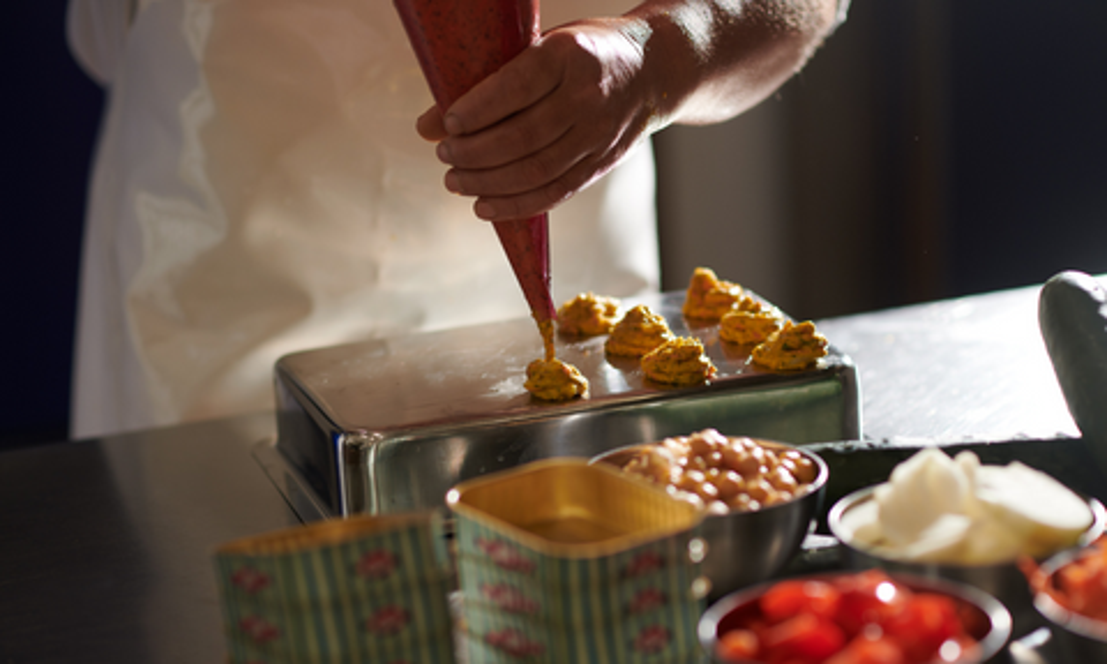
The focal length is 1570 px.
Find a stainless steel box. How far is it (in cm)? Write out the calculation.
Location: (494, 423)
Endpoints: (259, 450), (854, 381)
Size in the image = √((854 - 259)² + (450 - 381)²) = 599 px
Physical size ≈ 36.2 cm
Depth = focal length × physical size / size in the image = 1570 × 36.2 / 599 = 94.9 cm
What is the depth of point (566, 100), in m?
0.93
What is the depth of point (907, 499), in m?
0.69
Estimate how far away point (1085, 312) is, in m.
0.83
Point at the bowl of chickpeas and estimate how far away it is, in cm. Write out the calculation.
Location: (736, 496)
Endpoints: (619, 448), (806, 536)
Size in the image = √((806 - 619)² + (536 - 448)²) = 207 px
Physical size ≈ 9.6 cm
Depth = focal length × physical size / size in the image = 1570 × 9.6 / 207 = 72.8 cm
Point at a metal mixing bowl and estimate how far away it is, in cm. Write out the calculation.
Location: (748, 529)
Endpoints: (593, 462), (801, 540)
Size in the image = √((801 - 593)² + (540 - 462)²) = 222 px
Physical size ≈ 10.1 cm
Depth = focal length × physical size / size in the image = 1570 × 10.1 / 222 = 71.4 cm
